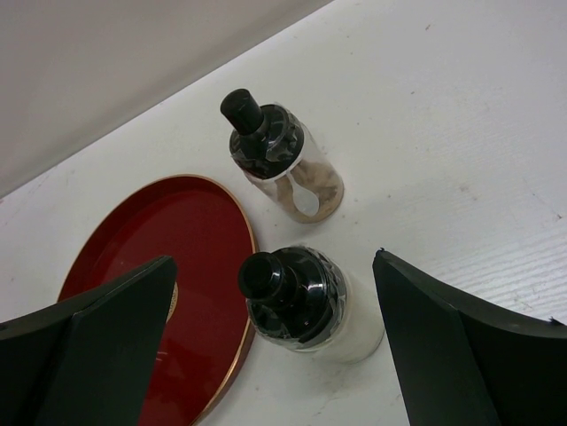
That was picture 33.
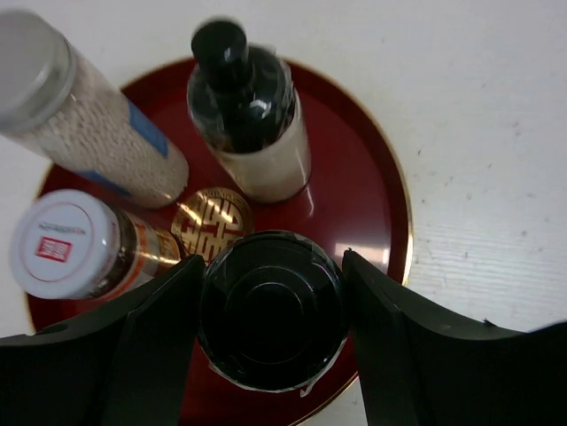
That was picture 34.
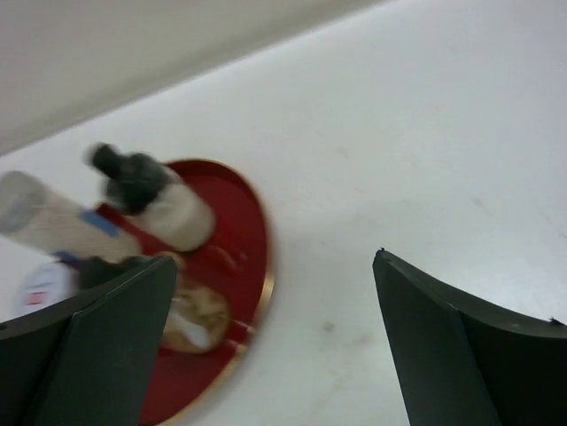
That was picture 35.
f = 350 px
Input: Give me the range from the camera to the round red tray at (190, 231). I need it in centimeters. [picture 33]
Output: 41.4
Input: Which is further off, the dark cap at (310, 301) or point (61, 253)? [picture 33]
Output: point (61, 253)
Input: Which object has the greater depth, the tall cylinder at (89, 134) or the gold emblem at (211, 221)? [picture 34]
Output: gold emblem
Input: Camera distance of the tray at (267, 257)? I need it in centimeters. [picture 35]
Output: 36.2
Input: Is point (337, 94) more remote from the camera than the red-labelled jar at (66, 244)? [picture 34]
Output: Yes
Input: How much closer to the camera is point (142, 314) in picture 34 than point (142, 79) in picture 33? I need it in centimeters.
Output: 49.7
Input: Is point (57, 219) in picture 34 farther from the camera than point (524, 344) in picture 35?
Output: Yes
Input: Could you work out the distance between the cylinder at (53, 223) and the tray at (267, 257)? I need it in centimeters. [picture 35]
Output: 20.3
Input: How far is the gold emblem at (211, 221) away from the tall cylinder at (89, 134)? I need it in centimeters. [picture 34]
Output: 11.6
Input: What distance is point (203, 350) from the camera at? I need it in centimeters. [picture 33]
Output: 33.5
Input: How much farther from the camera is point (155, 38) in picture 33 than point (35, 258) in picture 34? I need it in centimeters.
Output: 33.7
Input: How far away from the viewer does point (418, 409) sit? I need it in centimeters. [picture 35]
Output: 10.0
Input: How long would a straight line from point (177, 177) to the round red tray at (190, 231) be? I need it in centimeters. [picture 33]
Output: 7.1
